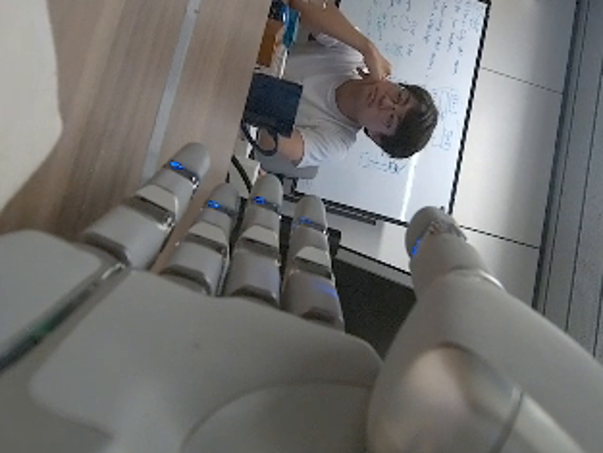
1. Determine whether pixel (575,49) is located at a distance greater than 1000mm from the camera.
Yes
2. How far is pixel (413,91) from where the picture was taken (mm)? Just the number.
1228
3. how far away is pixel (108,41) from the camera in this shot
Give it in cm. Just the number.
15.4
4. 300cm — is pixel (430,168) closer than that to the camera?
Yes
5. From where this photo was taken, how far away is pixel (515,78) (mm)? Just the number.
2330
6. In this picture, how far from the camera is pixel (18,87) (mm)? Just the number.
86
